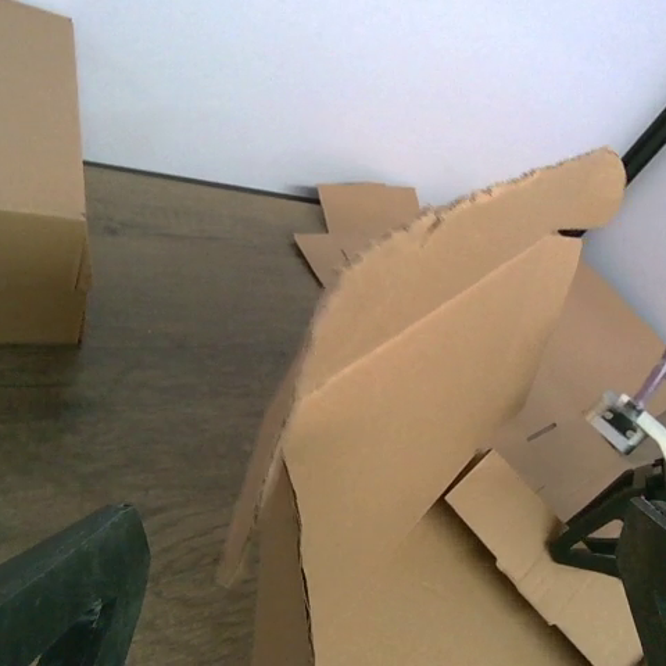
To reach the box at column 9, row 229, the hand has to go left.
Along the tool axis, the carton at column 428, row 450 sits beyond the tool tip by 7.4 in.
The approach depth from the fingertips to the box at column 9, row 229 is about 8.9 in.
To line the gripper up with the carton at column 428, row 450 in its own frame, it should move 1.1 in right and 4.8 in down.
